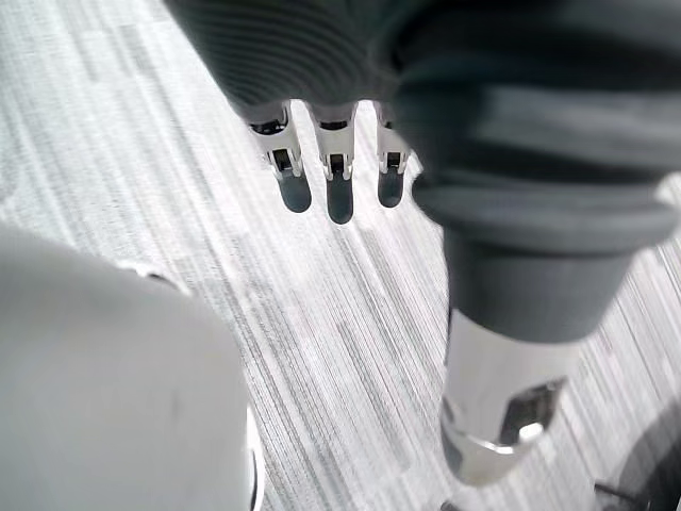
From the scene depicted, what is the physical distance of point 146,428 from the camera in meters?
0.164

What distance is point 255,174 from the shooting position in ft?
1.875

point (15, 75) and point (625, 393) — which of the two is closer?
point (15, 75)

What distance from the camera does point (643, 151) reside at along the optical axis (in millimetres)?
38

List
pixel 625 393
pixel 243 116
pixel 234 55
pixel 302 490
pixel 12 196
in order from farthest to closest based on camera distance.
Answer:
pixel 625 393 > pixel 302 490 > pixel 12 196 > pixel 243 116 > pixel 234 55

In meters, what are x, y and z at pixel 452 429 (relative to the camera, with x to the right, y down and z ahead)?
(0.028, 0.044, 0.085)

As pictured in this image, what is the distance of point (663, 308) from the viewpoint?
3.342ft

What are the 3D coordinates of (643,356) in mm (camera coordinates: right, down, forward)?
(871, 267, 938)

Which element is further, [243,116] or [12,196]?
[12,196]

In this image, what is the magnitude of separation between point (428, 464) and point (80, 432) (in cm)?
63.1

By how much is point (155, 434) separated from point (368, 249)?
0.510 metres

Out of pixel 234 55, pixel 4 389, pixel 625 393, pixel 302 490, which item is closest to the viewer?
pixel 234 55

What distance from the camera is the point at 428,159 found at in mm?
51

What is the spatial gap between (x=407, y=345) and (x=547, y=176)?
2.095ft

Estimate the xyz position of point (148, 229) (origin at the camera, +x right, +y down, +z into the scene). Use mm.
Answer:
(-303, -55, 488)

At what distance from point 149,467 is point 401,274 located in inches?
22.10

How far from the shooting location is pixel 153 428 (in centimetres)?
17.2

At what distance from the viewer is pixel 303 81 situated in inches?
2.59

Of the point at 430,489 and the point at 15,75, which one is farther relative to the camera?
the point at 430,489

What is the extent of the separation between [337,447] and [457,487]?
0.277 metres

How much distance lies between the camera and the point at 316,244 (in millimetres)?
603

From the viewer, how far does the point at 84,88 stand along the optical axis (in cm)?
47.6

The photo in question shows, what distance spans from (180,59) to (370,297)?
0.534m
